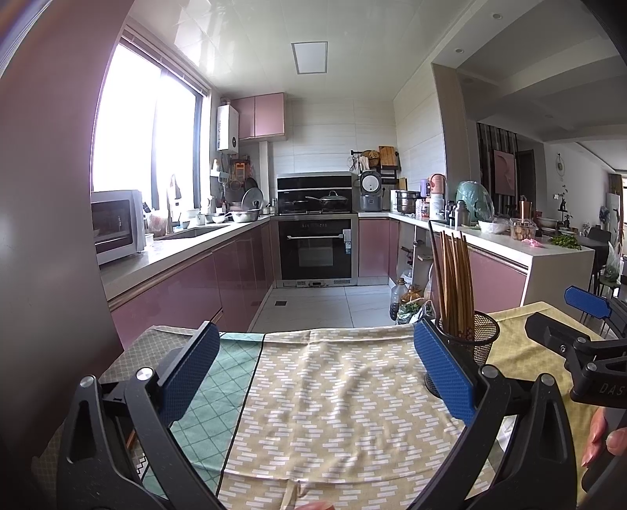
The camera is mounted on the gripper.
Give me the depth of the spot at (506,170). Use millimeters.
It's about 2749 millimeters away.
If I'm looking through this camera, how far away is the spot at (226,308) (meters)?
Looks like 1.277 meters.
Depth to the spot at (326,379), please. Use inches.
Somewhere near 12.2 inches.
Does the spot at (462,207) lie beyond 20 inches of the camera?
Yes.
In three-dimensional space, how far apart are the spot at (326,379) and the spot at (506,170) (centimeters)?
411.7 centimeters or so.
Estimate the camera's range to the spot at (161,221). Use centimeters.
Roughly 131.5 centimeters.
